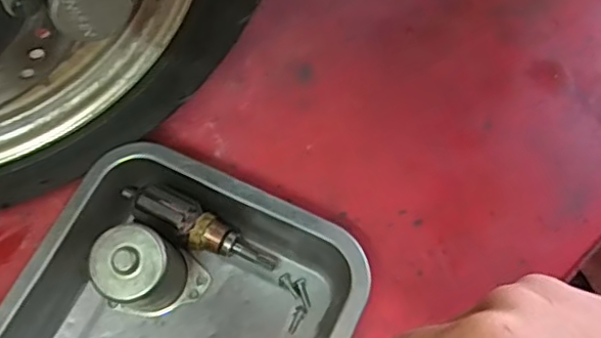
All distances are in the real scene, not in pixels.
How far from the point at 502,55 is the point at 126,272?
33.9cm

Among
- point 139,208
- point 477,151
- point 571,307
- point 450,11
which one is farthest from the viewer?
point 450,11

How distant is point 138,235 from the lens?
38.9cm

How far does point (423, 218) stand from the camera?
46.4 centimetres

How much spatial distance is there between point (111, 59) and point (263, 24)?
0.165m

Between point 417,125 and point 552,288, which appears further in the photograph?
point 417,125

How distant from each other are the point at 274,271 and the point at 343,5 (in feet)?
0.767

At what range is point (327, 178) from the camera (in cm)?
47.8

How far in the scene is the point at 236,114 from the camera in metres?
0.502

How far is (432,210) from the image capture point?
464 millimetres

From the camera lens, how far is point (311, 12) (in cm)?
53.2

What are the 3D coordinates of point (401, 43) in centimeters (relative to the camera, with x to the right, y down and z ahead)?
(8.3, -10.3, 51.7)

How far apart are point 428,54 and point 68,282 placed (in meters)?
0.326

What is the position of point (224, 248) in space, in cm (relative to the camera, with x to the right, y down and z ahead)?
(-5.3, 5.5, 43.6)

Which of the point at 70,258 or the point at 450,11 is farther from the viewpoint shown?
the point at 450,11

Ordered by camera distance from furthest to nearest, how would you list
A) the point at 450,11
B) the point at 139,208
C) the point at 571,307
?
1. the point at 450,11
2. the point at 139,208
3. the point at 571,307

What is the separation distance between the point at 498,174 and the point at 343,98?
13.1cm

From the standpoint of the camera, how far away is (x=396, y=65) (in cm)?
50.9

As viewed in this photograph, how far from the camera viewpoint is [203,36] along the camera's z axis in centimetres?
40.7

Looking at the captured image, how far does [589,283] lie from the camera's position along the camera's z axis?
0.709 metres

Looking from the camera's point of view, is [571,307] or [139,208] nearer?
[571,307]

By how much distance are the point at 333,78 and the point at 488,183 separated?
0.146 metres

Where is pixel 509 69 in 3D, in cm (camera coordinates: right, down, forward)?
(16.9, -8.1, 50.9)
